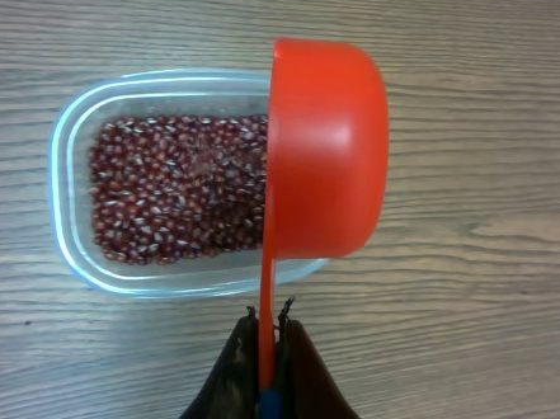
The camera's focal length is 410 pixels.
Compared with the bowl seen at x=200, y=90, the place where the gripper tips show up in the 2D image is lower.
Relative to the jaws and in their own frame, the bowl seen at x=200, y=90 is 45 millimetres left, 26 millimetres up and 157 millimetres forward.
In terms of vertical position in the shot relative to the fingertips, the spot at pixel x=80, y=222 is further up.
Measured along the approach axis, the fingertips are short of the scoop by 15 millimetres.
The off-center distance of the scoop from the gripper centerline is 10 millimetres right.
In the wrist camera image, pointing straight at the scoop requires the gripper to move up.
